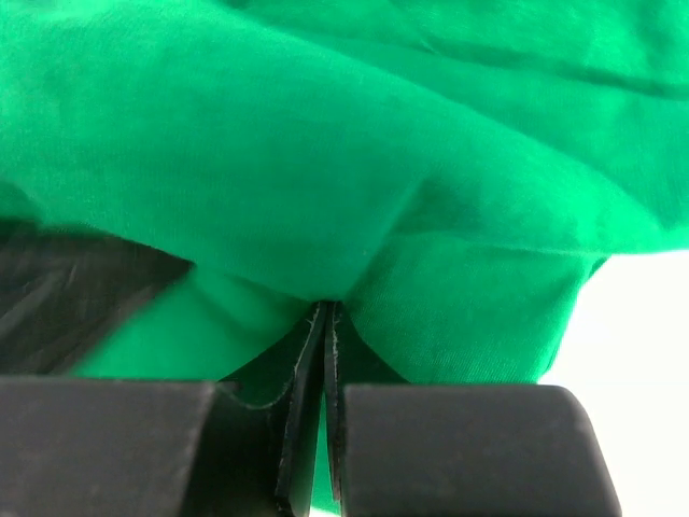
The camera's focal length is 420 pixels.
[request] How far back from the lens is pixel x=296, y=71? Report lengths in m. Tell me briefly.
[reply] In this image, the depth of pixel x=296, y=71 is roughly 0.101m.
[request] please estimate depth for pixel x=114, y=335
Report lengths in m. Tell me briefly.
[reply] The depth of pixel x=114, y=335 is 0.123m.
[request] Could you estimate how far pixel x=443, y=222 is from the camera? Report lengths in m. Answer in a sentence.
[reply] The distance between the camera and pixel x=443, y=222 comes out to 0.111m.
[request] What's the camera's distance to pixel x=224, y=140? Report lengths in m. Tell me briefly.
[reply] Pixel x=224, y=140 lies at roughly 0.105m from the camera.
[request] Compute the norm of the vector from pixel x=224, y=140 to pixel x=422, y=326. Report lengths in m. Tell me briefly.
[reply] The distance from pixel x=224, y=140 to pixel x=422, y=326 is 0.072m.
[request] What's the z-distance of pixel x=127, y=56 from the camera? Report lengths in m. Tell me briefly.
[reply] The estimated depth of pixel x=127, y=56 from the camera is 0.101m.
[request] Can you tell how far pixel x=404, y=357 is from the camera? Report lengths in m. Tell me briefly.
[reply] The z-distance from the camera to pixel x=404, y=357 is 0.121m.
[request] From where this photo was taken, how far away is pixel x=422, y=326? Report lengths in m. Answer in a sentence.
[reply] Seen from the camera, pixel x=422, y=326 lies at a depth of 0.119m.
